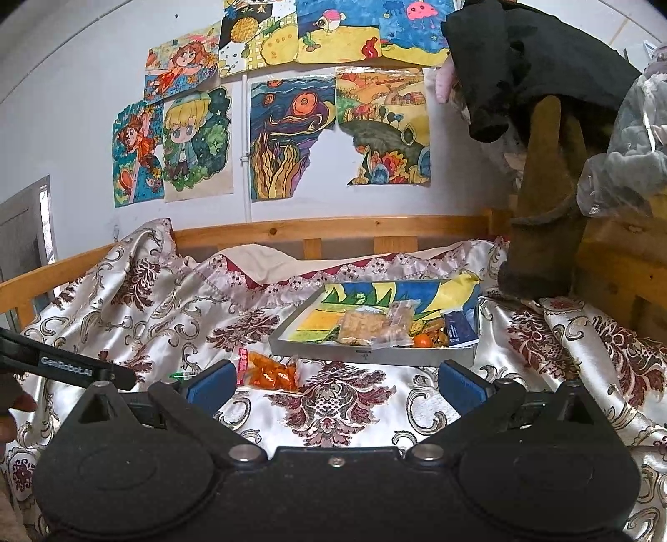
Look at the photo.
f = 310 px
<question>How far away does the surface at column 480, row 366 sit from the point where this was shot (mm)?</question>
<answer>Roughly 433 mm.</answer>
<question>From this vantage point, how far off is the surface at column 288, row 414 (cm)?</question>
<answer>It's roughly 37.6 cm from the lens.</answer>
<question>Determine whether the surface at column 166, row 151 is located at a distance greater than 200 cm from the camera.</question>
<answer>No.</answer>
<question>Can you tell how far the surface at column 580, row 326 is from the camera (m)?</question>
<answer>0.316 m.</answer>
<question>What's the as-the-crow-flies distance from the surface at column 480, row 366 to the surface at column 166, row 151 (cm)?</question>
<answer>roughly 105.4 cm</answer>
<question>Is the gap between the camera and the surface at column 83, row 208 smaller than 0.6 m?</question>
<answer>No.</answer>
